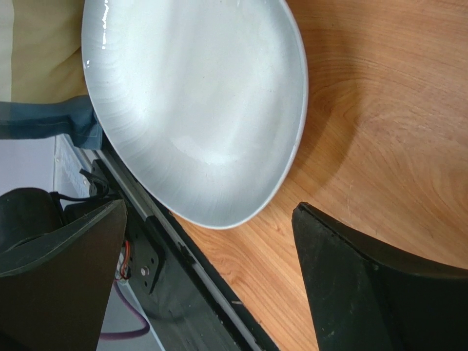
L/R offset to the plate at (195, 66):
Left by 0.010 m.
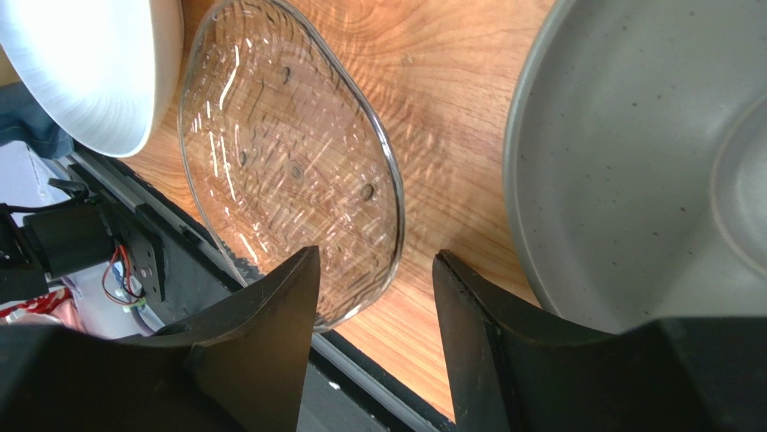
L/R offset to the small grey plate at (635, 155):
Right by 0.069 m.
